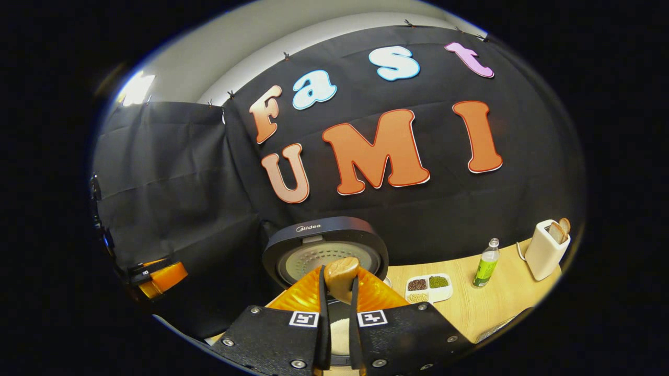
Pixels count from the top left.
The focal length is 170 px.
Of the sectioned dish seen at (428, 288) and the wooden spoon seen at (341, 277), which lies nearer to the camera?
the wooden spoon
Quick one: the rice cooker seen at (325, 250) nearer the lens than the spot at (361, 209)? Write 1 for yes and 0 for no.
1
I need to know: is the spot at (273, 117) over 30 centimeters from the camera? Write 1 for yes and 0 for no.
1
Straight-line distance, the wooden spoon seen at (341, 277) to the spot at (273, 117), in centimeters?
around 85.3 centimeters
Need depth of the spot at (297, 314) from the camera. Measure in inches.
around 2.5 inches
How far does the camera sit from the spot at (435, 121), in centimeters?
around 45.2 centimeters
